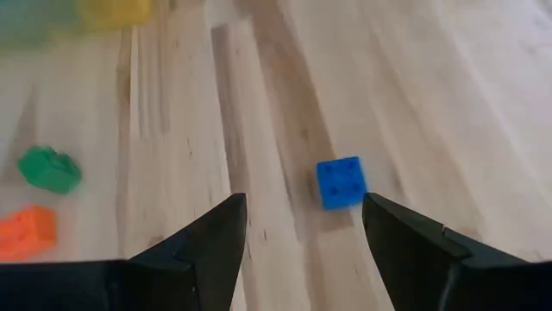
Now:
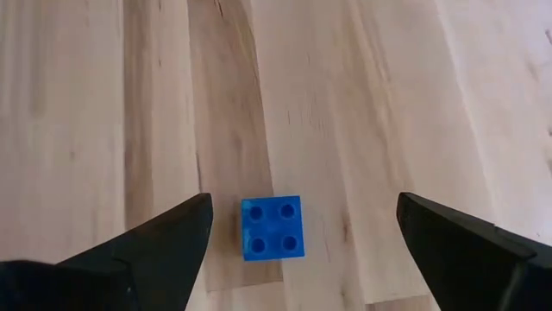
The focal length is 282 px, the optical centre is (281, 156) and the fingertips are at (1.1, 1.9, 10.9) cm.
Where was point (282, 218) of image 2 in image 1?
[347, 170]
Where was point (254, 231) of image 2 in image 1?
[329, 182]
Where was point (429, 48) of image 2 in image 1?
[440, 49]
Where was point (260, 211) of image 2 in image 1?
[331, 168]
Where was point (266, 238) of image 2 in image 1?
[338, 186]
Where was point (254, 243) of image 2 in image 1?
[330, 189]
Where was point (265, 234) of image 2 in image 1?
[337, 183]
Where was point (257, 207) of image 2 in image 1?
[328, 165]
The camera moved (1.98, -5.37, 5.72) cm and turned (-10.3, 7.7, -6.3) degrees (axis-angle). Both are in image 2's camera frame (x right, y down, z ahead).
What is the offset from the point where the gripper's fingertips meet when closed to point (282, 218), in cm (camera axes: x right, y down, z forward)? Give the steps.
In image 1: (347, 170)
Lens distortion: small
Without the rotation = (347, 170) rotated by (10.3, -7.7, 6.3) degrees = (309, 124)
Disparity in y = 124 − 218 = -94 px
Pixels from centre = 124 − 156 = -32 px
Depth = (focal length × move down − pixels from centre × move ahead) ÷ disparity = (282 × (-5.37) − (-32) × 5.72) ÷ (-94) = (-1514.34 − (-183.04)) ÷ (-94) = -1331.3 ÷ (-94) = 14.2 cm
Right of the camera = (x − centre x) × depth ÷ focal length = (282 − 281) × 14.2 ÷ 282 = 0.1 cm
Down from the camera = (y − centre y) × depth ÷ focal length = (218 − 156) × 14.2 ÷ 282 = 3.1 cm
From the fingertips = (right, down, depth) − fingertips = (0.1, 3.1, 14.2) − (1.1, 1.9, 10.9) = (-1.0, 1.2, 3.3) cm
If I closed now, would that point be between the fingertips? no
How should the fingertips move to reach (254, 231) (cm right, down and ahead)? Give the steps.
In image 1: (329, 182)
Lens distortion: small
Without the rotation = (329, 182) rotated by (10.3, -7.7, 6.3) degrees = (290, 134)
Disparity in y = 134 − 231 = -97 px
Pixels from centre = 134 − 156 = -22 px
Depth = (focal length × move down − pixels from centre × move ahead) ÷ disparity = (282 × (-5.37) − (-22) × 5.72) ÷ (-97) = (-1514.34 − (-125.84)) ÷ (-97) = -1388.5 ÷ (-97) = 14.3 cm
Right of the camera = (x − centre x) × depth ÷ focal length = (254 − 281) × 14.3 ÷ 282 = -1.4 cm
Down from the camera = (y − centre y) × depth ÷ focal length = (231 − 156) × 14.3 ÷ 282 = 3.8 cm
From the fingertips = (right, down, depth) − fingertips = (-1.4, 3.8, 14.3) − (1.1, 1.9, 10.9) = (-2.5, 1.9, 3.4) cm
If I closed now, would that point be between the fingertips? no
